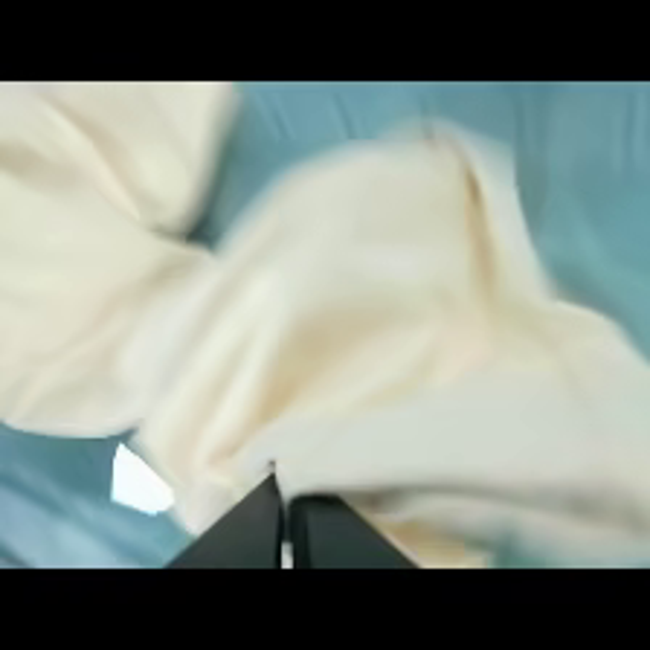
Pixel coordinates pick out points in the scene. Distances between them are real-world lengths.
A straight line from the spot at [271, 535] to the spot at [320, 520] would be 1.4 cm long.
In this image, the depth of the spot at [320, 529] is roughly 15.1 cm.
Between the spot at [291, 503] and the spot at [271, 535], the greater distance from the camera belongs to the spot at [291, 503].
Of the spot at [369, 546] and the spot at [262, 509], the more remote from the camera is the spot at [262, 509].
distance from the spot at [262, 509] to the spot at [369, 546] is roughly 3.2 cm
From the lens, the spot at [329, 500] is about 16.8 cm away.
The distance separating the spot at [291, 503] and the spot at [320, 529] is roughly 2.2 cm.
